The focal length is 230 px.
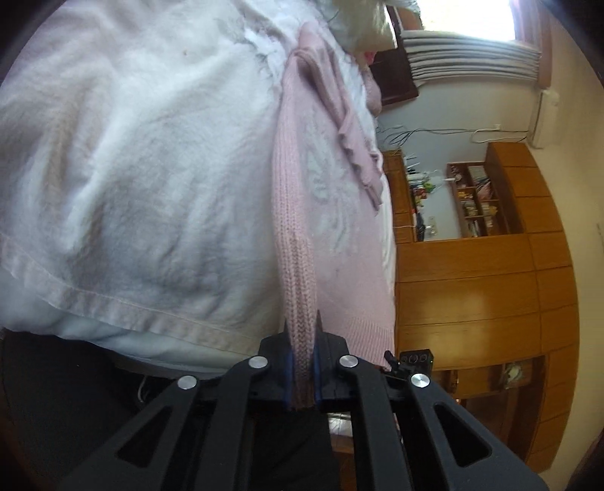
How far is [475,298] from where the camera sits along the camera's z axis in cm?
150.2

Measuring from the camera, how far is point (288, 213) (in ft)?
0.383

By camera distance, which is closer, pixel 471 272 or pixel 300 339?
pixel 300 339

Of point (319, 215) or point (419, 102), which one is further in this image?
point (419, 102)

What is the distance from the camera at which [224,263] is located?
0.132 m

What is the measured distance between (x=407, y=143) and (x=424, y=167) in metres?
0.485

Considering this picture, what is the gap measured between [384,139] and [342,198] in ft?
8.113

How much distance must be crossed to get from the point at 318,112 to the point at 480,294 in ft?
6.482

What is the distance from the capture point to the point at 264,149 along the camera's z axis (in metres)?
0.155

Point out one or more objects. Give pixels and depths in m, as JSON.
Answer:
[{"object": "pink knitted sweater", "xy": [340, 234], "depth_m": 0.297}, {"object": "ruffled sleeve", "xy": [355, 151], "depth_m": 0.364}, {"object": "white blanket", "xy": [132, 170], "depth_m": 0.081}]

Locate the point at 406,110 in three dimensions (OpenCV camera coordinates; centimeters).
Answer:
(106.3, -147.2, 185.0)

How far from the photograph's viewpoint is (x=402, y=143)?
2268 mm

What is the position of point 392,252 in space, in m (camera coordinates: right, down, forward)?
(0.398, -0.010, 0.959)

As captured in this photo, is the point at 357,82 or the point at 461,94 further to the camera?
the point at 461,94

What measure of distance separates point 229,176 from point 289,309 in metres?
0.088

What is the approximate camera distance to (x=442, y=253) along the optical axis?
1.780 metres

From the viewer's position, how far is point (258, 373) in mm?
72

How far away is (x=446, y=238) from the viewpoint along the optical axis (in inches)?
92.66
